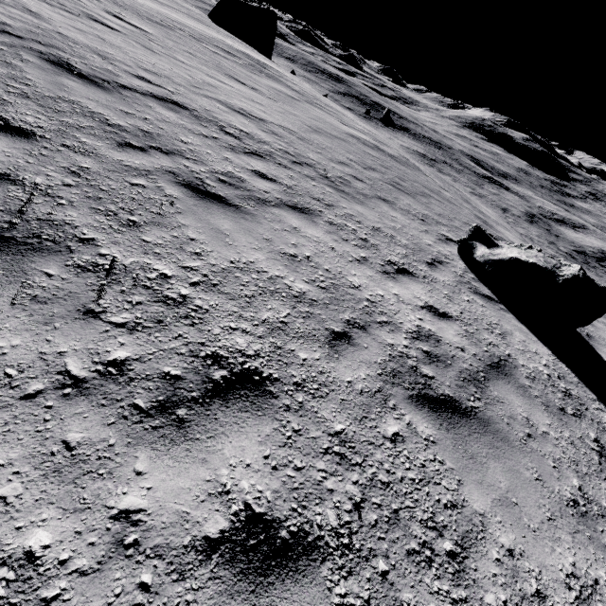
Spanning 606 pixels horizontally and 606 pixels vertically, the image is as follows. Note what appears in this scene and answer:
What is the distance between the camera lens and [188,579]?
1.50 metres

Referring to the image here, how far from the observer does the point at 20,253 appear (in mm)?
2426

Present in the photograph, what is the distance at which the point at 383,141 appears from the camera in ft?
72.0

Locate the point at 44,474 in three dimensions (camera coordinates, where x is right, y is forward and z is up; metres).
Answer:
(-1.32, 1.55, -0.88)

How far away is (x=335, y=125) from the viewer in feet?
51.6

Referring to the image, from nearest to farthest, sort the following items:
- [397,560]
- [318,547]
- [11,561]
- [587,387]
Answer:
[11,561] < [318,547] < [397,560] < [587,387]

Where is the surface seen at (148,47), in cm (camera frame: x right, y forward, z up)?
(-507, 993, 836)

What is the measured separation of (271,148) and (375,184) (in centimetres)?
377

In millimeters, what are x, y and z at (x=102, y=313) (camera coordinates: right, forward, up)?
(-1545, 2338, -84)

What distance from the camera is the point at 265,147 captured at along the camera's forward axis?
743cm

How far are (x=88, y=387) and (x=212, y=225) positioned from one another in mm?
2489

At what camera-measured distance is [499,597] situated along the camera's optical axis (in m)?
2.09

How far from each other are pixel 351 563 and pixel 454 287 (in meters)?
5.38

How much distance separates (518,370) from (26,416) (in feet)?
18.4

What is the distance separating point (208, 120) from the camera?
697 centimetres

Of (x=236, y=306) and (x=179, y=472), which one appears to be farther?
(x=236, y=306)

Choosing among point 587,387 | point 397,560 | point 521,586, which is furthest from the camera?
point 587,387

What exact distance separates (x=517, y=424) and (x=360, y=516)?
8.71 feet

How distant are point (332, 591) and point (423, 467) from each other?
4.13ft

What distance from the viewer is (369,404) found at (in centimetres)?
285

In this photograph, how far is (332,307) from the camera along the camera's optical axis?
3.71 metres

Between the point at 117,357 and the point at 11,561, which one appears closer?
the point at 11,561
